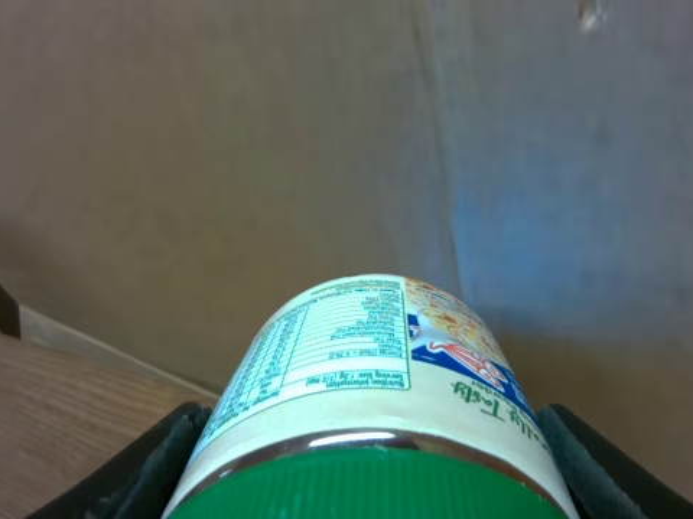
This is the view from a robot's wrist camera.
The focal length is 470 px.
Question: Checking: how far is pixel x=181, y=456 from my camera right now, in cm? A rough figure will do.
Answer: 8 cm.

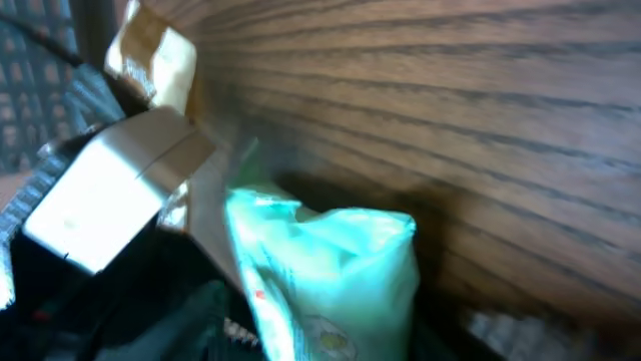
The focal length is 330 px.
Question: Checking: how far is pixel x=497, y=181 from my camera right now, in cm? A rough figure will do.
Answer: 7 cm.

